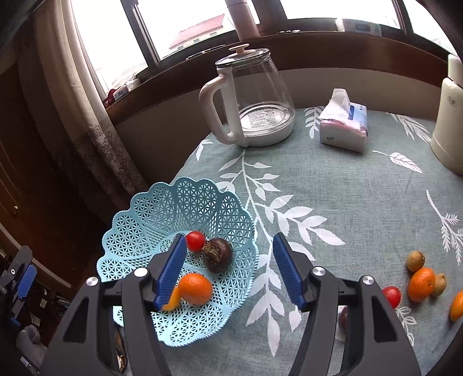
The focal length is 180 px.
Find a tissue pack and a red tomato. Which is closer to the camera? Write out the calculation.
Tissue pack: pixel (343, 124), depth ≈ 25.2 cm
Red tomato: pixel (195, 239), depth ≈ 21.6 cm
Comparison: 21.6 < 25.2
Closer: red tomato
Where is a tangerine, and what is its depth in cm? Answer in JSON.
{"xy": [195, 287], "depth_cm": 16.4}
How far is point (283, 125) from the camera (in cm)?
33.3
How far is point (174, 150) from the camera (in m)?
0.783
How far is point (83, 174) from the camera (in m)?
0.964
